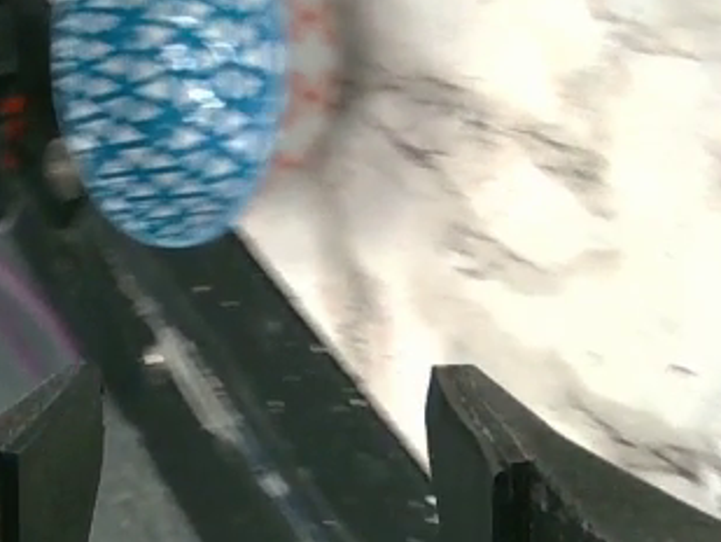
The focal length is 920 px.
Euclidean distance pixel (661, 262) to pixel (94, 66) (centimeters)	20.5
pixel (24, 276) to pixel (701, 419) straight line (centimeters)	35.8
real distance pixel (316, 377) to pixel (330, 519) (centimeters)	5.3
